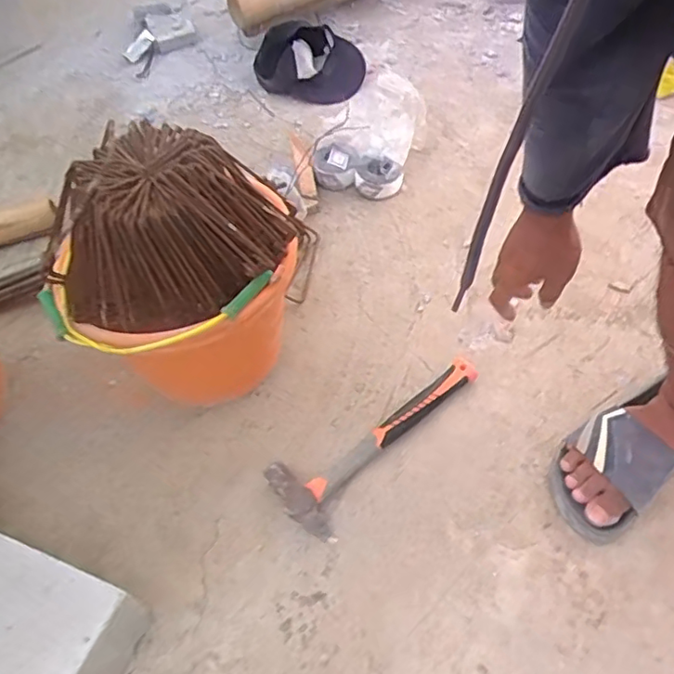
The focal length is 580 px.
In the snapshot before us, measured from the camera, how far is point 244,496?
77.5 cm

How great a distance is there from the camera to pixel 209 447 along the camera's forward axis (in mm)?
820

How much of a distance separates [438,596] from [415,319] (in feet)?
1.355

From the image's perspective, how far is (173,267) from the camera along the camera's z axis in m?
0.644

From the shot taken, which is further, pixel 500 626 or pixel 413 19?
pixel 413 19

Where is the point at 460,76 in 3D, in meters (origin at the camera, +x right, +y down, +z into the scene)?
(0.289, -0.607, 1.363)

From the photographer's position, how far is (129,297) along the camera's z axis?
0.657 meters

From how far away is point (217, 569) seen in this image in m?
0.717

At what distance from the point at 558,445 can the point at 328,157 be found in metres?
0.659

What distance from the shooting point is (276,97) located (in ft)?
4.371

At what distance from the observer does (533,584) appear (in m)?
0.684

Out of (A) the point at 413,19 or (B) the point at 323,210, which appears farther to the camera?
(A) the point at 413,19

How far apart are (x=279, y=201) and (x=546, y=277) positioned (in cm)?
33.0

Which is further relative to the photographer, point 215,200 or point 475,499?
point 475,499

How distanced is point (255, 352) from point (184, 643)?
0.352 meters

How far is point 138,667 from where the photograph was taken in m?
0.654

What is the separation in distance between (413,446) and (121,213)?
465 mm

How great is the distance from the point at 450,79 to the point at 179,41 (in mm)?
704

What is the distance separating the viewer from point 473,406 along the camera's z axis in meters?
0.823

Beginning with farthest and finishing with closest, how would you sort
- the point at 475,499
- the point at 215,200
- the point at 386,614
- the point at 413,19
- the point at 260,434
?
the point at 413,19, the point at 260,434, the point at 475,499, the point at 386,614, the point at 215,200

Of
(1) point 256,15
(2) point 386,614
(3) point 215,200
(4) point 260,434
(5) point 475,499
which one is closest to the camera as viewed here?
(3) point 215,200

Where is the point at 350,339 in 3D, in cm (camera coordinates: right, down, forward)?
(2.1, 0.4, 91.6)

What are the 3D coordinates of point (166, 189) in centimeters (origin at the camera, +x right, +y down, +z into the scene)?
(-17.6, -15.2, 60.6)
